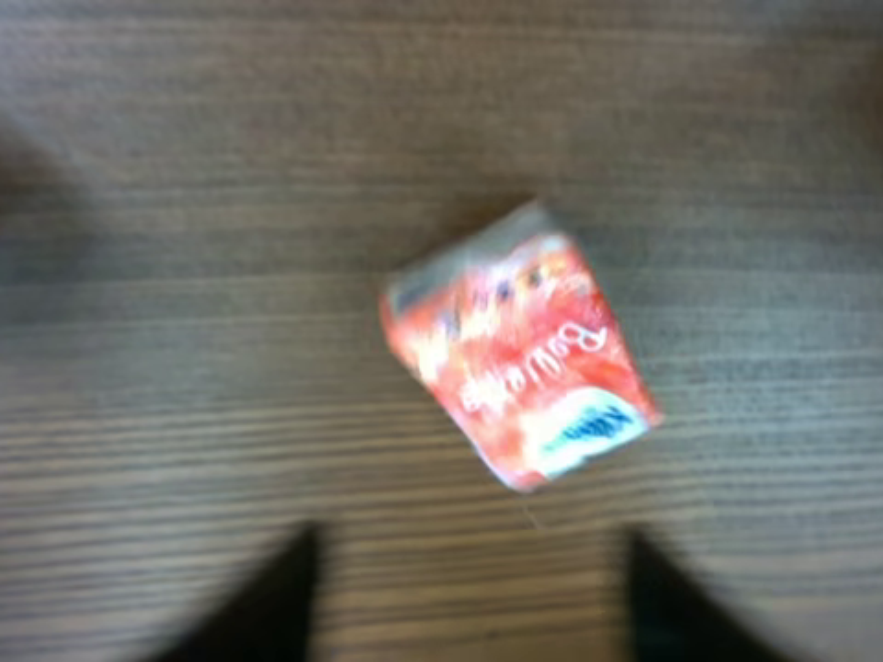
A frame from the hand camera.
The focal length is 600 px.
To grasp the packet, the gripper must open about two inches.
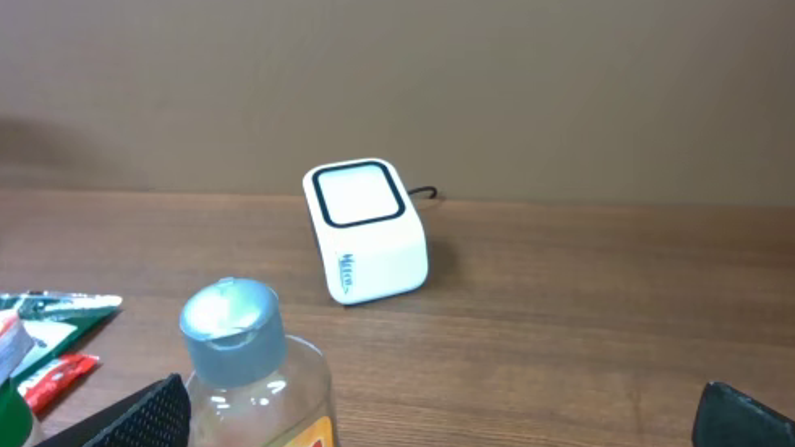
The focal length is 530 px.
To grasp the scanner, the gripper must open about four inches.
